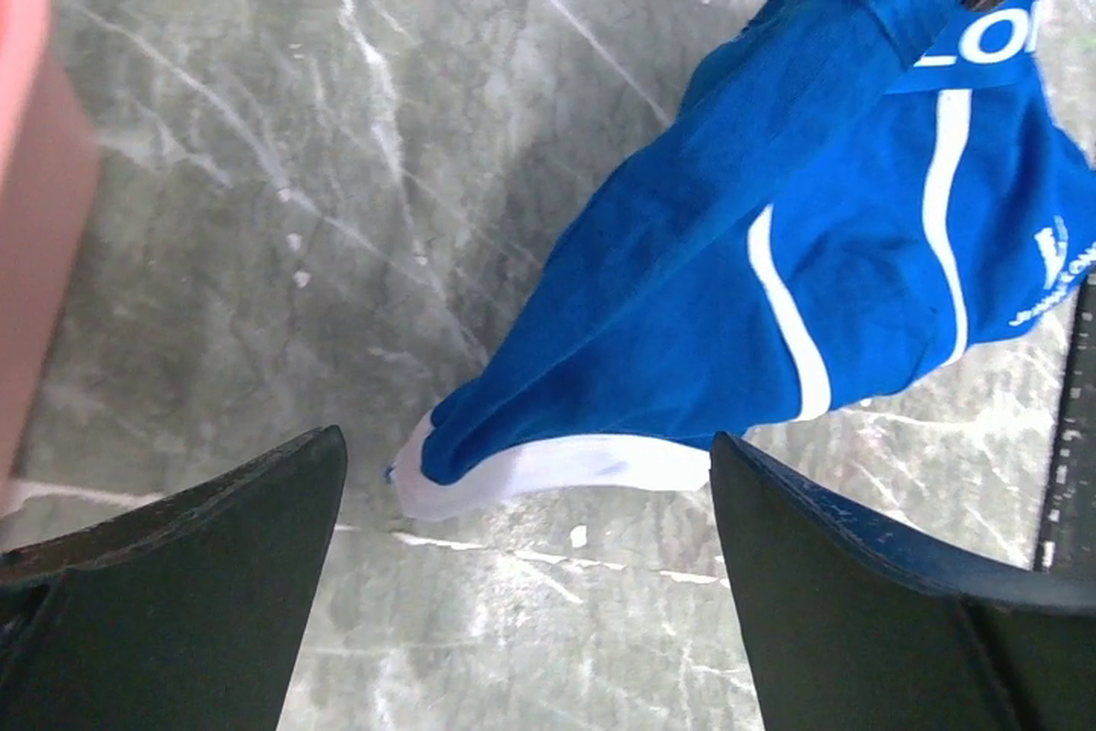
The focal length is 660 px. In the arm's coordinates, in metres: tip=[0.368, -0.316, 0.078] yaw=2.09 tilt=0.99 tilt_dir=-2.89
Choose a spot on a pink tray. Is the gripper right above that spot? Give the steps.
Pink tray: at (0, 140)
Going straight down, the gripper lands at: (500, 441)
Offset right in the image ≈ -0.094 m
Offset up in the image ≈ 0.050 m
Image right, in the arm's axes = (cos(yaw), sin(yaw)) = (cos(2.09), sin(2.09)) = (-0.496, 0.868)
Image up, in the arm's axes = (-sin(yaw), cos(yaw)) = (-0.868, -0.496)
Move = offset right × image right + offset up × image up = -0.094 × (-0.496, 0.868) + 0.050 × (-0.868, -0.496) = (0.003, -0.106) m
Target = tip + move = (0.368, -0.316) + (0.003, -0.106) = (0.371, -0.422) m
Length of the move = √(0.003² + (-0.106)²) = 0.106 m
Lined up (within 0.02 m)? 0.106 ≥ 0.02, so no
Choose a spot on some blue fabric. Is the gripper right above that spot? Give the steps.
Blue fabric: at (646, 351)
Going straight down, the gripper lands at: (500, 441)
Offset right in the image ≈ 0.044 m
Offset up in the image ≈ 0.025 m
Image right, in the arm's axes = (cos(yaw), sin(yaw)) = (cos(2.09), sin(2.09)) = (-0.496, 0.868)
Image up, in the arm's axes = (-sin(yaw), cos(yaw)) = (-0.868, -0.496)
Move = offset right × image right + offset up × image up = 0.044 × (-0.496, 0.868) + 0.025 × (-0.868, -0.496) = (-0.044, 0.026) m
Target = tip + move = (0.368, -0.316) + (-0.044, 0.026) = (0.324, -0.290) m
Length of the move = √((-0.044)² + 0.026²) = 0.051 m
Lined up (within 0.02 m)? 0.051 ≥ 0.02, so no
